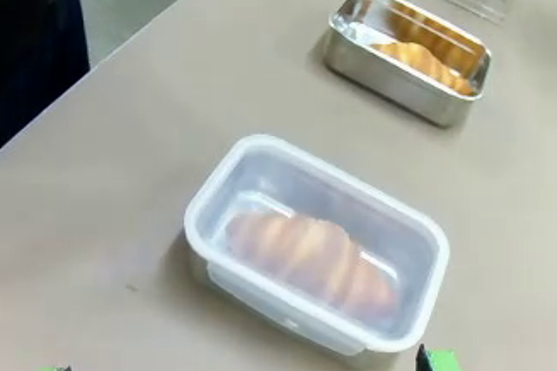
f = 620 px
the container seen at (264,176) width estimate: 13.0 centimetres.
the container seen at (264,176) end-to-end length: 19.2 centimetres.
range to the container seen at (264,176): 50.4 centimetres.
